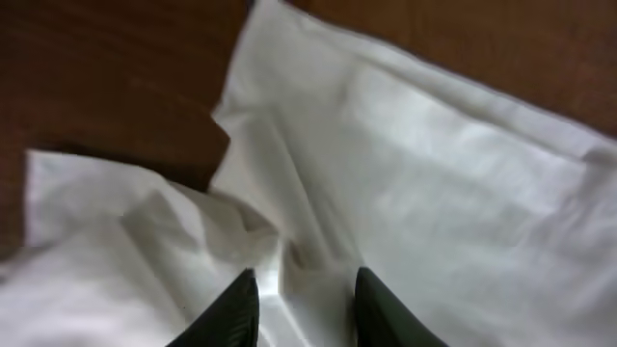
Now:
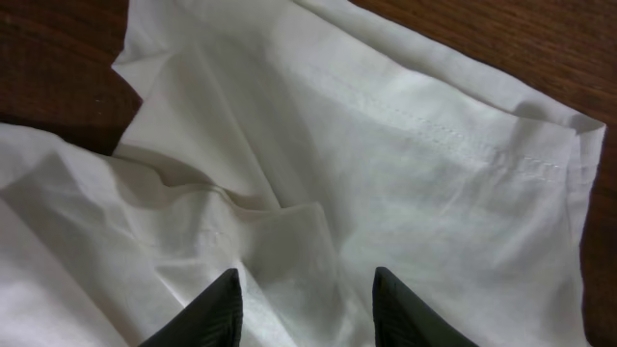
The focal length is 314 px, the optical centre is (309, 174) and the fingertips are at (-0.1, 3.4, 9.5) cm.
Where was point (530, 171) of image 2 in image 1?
[606, 217]
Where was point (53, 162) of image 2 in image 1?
[157, 199]
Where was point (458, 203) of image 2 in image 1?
[526, 248]
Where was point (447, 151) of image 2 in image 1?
[513, 196]
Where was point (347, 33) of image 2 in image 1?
[417, 88]
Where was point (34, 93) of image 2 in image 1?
[150, 138]
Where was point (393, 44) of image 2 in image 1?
[459, 96]
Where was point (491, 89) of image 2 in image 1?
[558, 136]
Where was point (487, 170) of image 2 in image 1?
[556, 215]
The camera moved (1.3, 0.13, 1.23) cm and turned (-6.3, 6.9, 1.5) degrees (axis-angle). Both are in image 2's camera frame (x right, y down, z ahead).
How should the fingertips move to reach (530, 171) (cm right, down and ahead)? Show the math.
Match in image 1: (606, 217)
Lens distortion: small
Corrected for the turn = (606, 217) rotated by (6.3, -6.9, -1.5) degrees = (540, 173)
Disparity in x = 540 - 530 = 10 px
Pixels from centre = 540 - 309 = 231 px
Depth = (focal length × move right - pixels from centre × move ahead) / disparity = (314 × 1.3 - 231 × 1.23) / 10 = (408.2 - 284.13) / 10 = 124.07 / 10 = 12.4 cm
Right of the camera = (x - centre x) × depth / focal length = (530 - 309) × 12.4 / 314 = 8.7 cm
Down from the camera = (y - centre y) × depth / focal length = (171 - 174) × 12.4 / 314 = -0.1 cm
Offset = (right, down, depth) - fingertips = (8.7, -0.1, 12.4) - (-0.1, 3.4, 9.5) = (8.8, -3.5, 2.9) cm
Would closing now pinch that exact spot? no
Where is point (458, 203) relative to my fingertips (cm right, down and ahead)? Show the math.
Match in image 1: (526, 248)
Lens distortion: small, but there's too little parallax to triangulate reliably
Depth by eye ≈ 12.1 cm
Right of the camera = (x - centre x) × depth / focal length = (458 - 309) × 12.1 / 314 = 5.7 cm
Down from the camera = (y - centre y) × depth / focal length = (203 - 174) × 12.1 / 314 = 1.1 cm
Offset = (right, down, depth) - fingertips = (5.7, 1.1, 12.1) - (-0.1, 3.4, 9.5) = (5.8, -2.3, 2.6) cm
Would closing now pinch that exact spot? no
